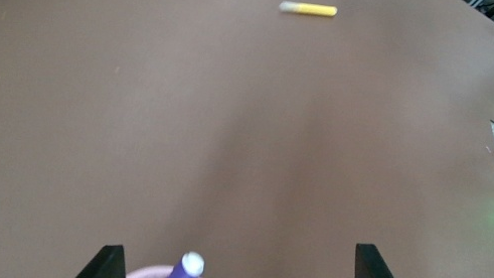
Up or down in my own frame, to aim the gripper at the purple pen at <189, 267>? down
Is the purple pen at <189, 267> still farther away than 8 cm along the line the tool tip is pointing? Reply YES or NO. NO
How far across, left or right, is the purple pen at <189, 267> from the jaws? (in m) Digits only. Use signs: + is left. +0.03
